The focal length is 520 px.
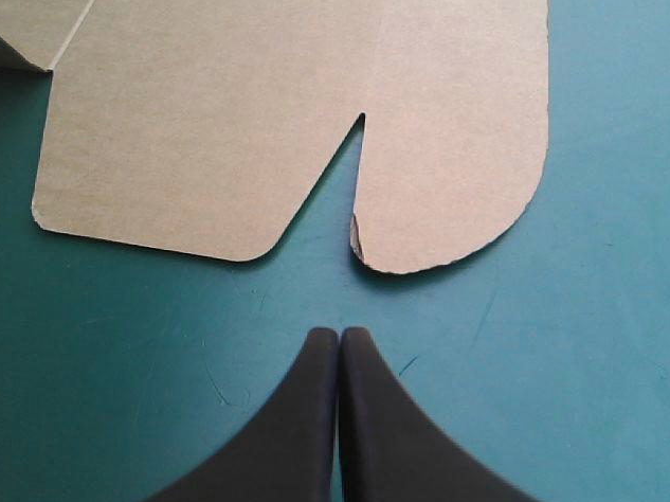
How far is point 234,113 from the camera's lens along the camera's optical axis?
0.274 metres

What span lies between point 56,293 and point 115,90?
0.369ft

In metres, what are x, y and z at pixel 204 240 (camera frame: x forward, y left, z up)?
(0.244, 0.061, 0.005)

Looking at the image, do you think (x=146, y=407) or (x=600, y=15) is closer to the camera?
(x=146, y=407)

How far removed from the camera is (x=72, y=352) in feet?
0.739

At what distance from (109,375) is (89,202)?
0.083 meters

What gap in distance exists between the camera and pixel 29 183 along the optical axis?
258 millimetres

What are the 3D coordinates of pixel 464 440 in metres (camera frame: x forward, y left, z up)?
(0.208, -0.050, -0.073)

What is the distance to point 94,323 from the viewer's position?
0.230 meters

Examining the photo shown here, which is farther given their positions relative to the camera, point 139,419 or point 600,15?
point 600,15

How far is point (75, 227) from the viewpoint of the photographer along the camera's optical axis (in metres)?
0.245

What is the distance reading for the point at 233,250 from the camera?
0.240m

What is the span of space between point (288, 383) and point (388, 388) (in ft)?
0.057

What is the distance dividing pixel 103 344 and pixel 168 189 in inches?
3.06

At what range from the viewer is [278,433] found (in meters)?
0.078

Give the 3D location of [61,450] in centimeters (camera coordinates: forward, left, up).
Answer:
(21.0, 10.7, -7.8)

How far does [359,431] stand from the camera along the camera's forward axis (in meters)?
0.080

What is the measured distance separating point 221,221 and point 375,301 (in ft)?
0.269

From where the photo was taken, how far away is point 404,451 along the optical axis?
73 mm
